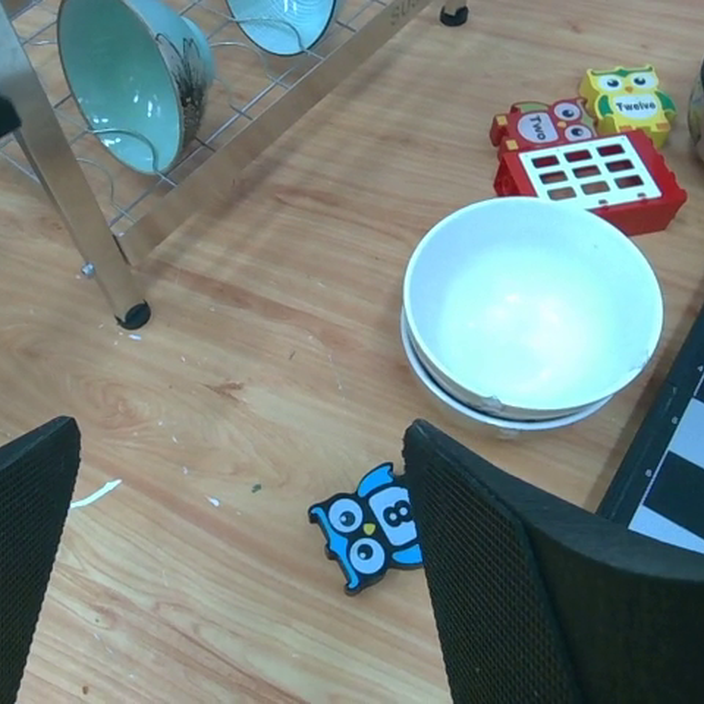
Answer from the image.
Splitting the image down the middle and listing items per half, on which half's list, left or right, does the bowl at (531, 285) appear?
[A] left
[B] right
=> B
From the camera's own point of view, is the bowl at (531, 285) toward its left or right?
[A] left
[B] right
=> B
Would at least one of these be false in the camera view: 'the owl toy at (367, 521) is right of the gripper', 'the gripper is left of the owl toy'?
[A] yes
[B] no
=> B
